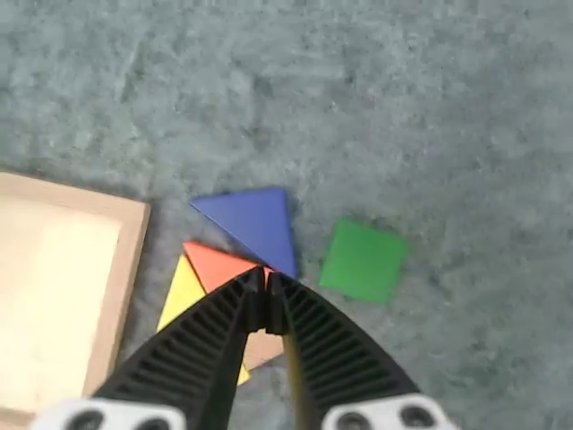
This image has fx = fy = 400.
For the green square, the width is 3.7 cm.
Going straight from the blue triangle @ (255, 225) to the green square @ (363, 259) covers 5.4 cm.
